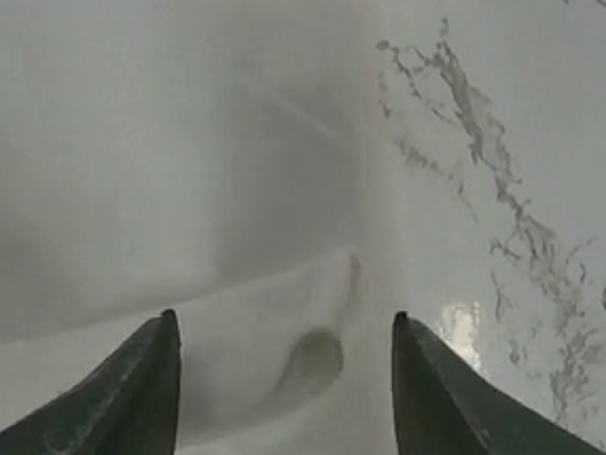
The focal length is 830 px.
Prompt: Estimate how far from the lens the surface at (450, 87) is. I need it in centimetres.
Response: Depth: 18.7 cm.

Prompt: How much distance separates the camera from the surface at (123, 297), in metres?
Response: 0.188 m or so.

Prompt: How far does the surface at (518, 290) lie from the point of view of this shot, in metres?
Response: I'd say 0.190 m.

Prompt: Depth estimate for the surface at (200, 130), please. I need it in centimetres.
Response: It's 18.7 cm away.

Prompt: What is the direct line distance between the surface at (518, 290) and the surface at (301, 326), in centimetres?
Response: Estimated: 5.0 cm.

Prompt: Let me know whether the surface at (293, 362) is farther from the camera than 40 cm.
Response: no

